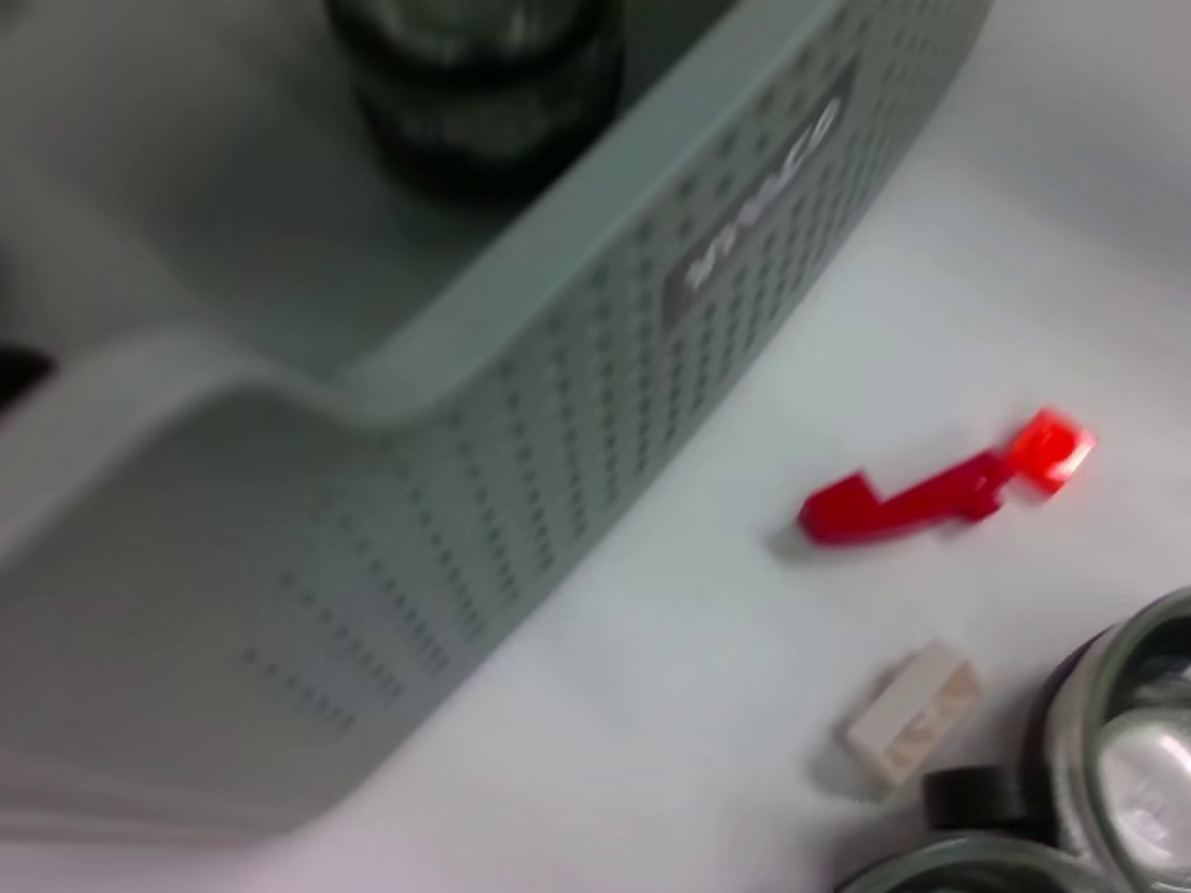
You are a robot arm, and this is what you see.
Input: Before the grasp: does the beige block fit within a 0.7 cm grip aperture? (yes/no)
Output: no
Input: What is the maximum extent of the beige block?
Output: Somewhere around 3.4 cm.
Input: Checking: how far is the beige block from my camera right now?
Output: Approximately 25.5 cm.
